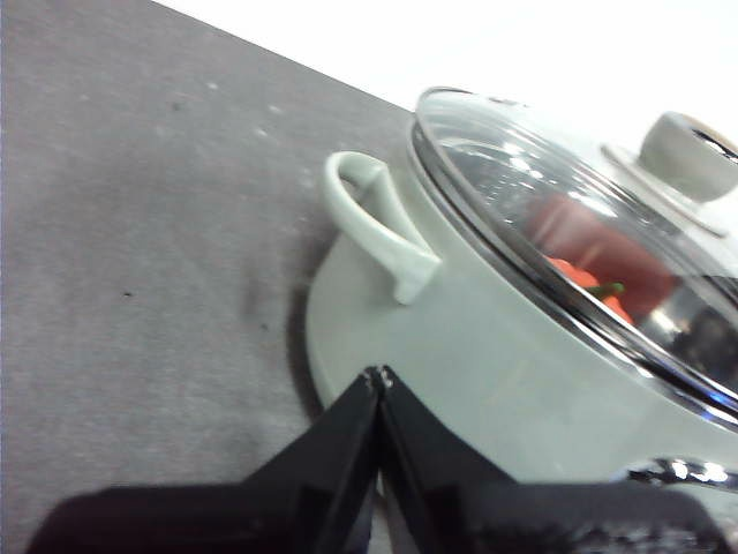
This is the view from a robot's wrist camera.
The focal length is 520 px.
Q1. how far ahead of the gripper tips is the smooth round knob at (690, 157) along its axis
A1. ~11.0 cm

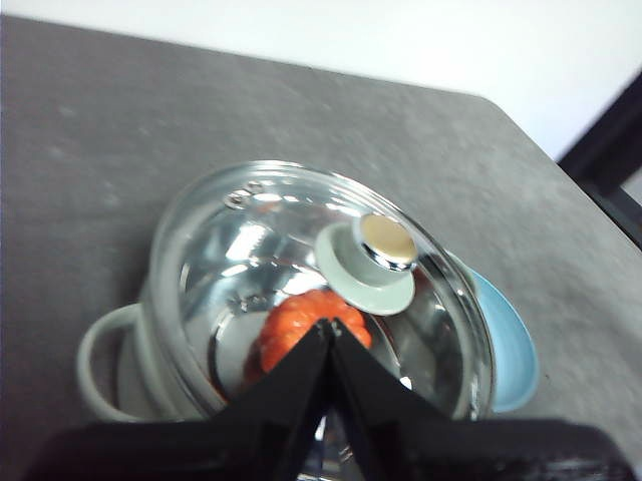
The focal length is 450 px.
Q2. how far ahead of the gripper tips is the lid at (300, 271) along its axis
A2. ~23.7 cm

